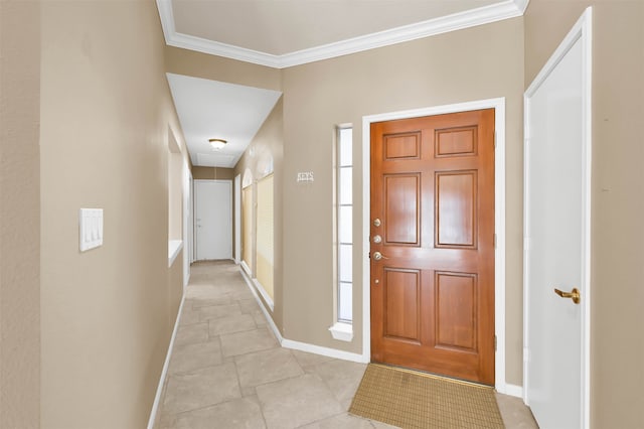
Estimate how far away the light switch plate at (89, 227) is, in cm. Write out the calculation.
Opposite edges: (90, 208), (90, 249)
True size ≈ 12.2 cm
Apparent size = 249 - 208 = 41 px
Focal length ≈ 300 px
Depth = focal length × true size / apparent size = 300 × 12.2 / 41 = 89.3 cm
